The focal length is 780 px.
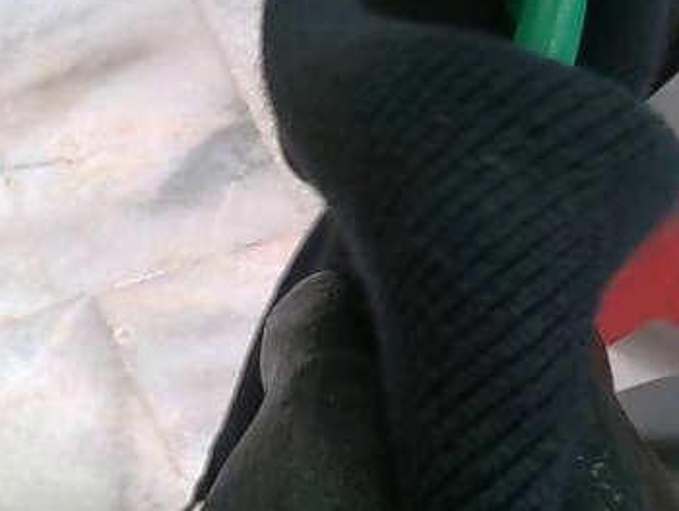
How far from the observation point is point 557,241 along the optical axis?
57 mm

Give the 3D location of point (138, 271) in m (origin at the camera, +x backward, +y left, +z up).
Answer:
(-0.885, 0.228, -0.019)

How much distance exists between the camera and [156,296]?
876 mm

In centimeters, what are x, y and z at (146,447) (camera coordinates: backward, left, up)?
(-79.0, 19.8, -19.8)

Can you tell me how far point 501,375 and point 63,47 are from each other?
41.76 inches

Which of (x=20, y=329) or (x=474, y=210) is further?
(x=20, y=329)

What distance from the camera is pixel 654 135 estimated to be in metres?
0.060

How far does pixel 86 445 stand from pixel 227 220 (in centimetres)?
31.4

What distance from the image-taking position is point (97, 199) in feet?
3.013

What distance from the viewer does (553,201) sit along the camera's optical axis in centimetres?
5.7

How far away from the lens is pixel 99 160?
0.945 meters

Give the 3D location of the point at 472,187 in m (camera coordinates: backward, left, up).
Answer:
(-0.057, -0.010, 0.005)

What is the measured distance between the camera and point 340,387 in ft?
0.211

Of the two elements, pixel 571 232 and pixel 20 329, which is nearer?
pixel 571 232

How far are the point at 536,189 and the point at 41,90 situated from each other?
1012 millimetres

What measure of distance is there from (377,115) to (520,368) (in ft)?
0.074

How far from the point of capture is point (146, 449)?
78.9 centimetres

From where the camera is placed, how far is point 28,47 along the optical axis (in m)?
0.998

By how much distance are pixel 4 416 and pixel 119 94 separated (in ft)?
1.426

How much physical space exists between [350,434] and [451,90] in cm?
2.8
